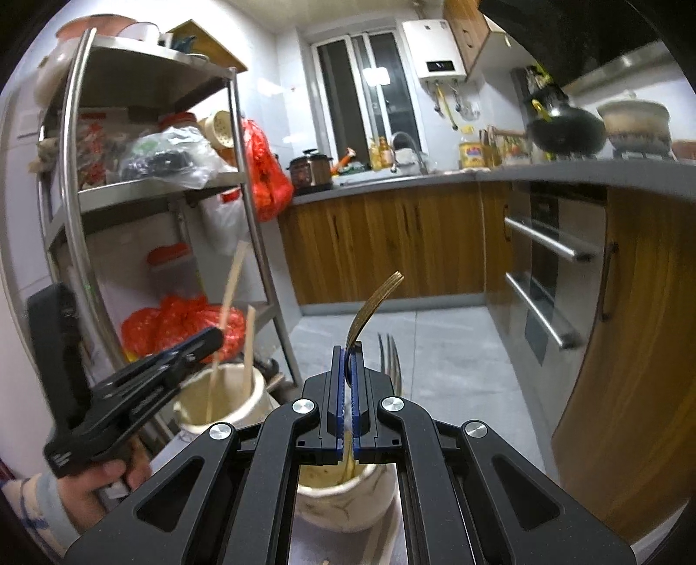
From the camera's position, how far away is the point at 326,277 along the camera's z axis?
1665mm

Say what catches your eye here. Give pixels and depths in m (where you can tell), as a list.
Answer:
- silver fork (389, 361)
- gold fork (374, 304)
- cream ceramic jar (222, 402): 0.205 m
- grey table (392, 180)
- steel shelf rack (131, 182): 0.349 m

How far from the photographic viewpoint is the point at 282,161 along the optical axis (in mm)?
1666

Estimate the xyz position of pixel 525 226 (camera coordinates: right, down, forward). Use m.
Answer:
(0.561, -0.195, 0.701)

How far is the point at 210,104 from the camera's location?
964 millimetres

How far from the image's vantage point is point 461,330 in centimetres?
131.0

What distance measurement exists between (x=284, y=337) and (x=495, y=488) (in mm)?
902

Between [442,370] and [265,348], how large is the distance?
0.86 metres

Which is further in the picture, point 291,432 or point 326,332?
point 326,332

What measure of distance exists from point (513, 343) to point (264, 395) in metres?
1.07

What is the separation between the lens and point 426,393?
961 mm

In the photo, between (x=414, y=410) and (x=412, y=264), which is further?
(x=412, y=264)

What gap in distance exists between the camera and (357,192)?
4.641ft

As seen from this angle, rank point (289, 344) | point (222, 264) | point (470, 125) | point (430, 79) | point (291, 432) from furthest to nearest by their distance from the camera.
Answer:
point (470, 125) > point (430, 79) > point (222, 264) > point (289, 344) > point (291, 432)

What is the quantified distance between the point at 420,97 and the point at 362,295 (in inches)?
59.91

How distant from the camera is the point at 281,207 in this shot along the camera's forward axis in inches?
54.33

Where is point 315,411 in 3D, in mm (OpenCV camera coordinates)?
(-11, 39, 79)

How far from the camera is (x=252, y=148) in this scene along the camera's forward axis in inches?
47.17
